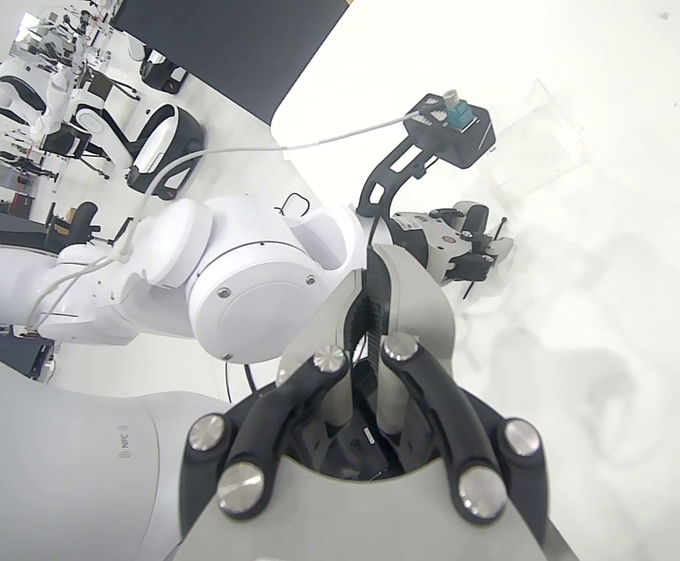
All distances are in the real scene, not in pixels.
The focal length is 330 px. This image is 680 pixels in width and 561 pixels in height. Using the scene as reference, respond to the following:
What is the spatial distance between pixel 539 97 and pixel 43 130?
8.574 feet

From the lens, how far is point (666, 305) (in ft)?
0.785

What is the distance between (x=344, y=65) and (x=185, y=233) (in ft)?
1.808

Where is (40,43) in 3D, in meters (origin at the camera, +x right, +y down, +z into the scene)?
(-1.729, -1.361, 1.772)

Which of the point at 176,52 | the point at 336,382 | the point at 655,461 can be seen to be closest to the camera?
the point at 336,382

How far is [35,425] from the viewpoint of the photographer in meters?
0.313

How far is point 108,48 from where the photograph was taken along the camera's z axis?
3.592 m

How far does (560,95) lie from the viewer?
0.321 meters

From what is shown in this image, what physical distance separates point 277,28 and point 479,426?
1755 millimetres

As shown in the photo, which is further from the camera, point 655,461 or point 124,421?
point 124,421

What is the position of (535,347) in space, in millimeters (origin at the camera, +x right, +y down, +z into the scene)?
(186, 63, 295)

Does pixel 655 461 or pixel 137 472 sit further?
pixel 137 472

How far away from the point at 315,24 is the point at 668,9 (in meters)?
1.516

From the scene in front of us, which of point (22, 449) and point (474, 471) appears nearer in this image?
point (474, 471)

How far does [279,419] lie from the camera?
0.073 metres

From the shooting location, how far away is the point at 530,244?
31.4 centimetres

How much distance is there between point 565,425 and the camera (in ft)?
0.884

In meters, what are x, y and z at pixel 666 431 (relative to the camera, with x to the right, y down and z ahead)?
(0.248, 0.115, 0.225)

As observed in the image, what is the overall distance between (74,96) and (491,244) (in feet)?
8.836

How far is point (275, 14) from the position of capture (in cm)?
133.5

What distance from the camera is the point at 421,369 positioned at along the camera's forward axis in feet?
0.268

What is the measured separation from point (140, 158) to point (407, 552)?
2946mm

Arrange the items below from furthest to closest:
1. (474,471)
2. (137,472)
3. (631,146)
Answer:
(137,472) → (631,146) → (474,471)
